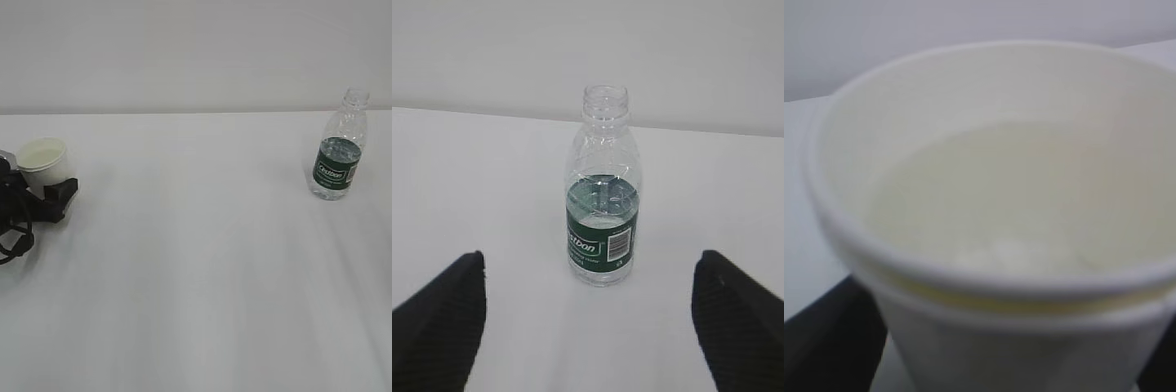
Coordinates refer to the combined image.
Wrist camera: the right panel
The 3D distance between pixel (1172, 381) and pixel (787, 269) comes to 13.2 cm.
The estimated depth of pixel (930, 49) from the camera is 31.0 cm.
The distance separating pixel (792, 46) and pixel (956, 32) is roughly 11.5 cm.
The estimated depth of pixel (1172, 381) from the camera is 8.1 cm.
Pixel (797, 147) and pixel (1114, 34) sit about 28.7 cm from each other.
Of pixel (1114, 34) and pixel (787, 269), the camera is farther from pixel (1114, 34).
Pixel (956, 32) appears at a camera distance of 30.9 cm.
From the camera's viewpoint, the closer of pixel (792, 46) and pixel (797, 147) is pixel (797, 147).
